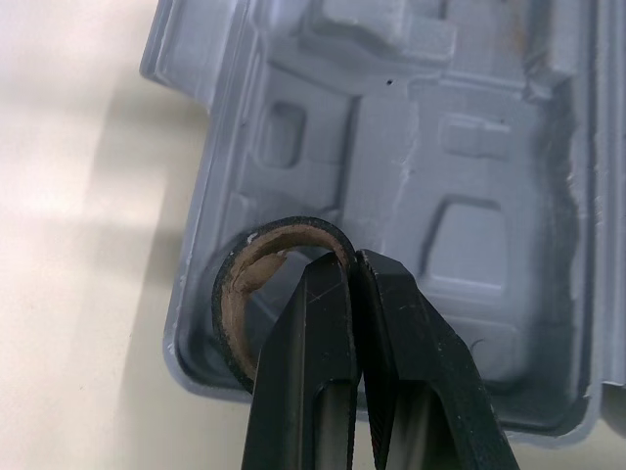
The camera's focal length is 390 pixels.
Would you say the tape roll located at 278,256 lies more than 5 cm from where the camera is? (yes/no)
Yes

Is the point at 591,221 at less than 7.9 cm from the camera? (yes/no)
No

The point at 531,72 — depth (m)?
0.132 m

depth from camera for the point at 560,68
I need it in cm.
13.0 cm

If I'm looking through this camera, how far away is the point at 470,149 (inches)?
5.1 in

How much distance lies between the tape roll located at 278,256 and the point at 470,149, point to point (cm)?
7.5 cm

